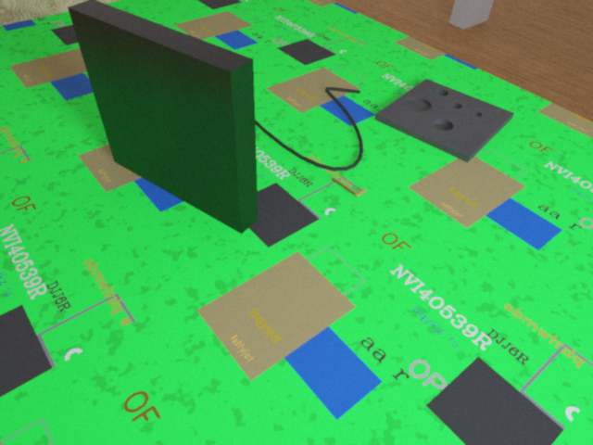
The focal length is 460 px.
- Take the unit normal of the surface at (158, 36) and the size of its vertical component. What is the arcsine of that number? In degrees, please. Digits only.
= 90
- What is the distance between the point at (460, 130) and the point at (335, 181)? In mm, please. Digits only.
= 180
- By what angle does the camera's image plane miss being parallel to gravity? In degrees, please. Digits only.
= 45
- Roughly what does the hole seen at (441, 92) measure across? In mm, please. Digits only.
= 19
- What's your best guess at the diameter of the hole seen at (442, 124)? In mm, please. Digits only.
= 25
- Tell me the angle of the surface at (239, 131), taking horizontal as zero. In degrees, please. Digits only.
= 90
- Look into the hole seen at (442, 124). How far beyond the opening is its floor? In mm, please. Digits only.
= 7
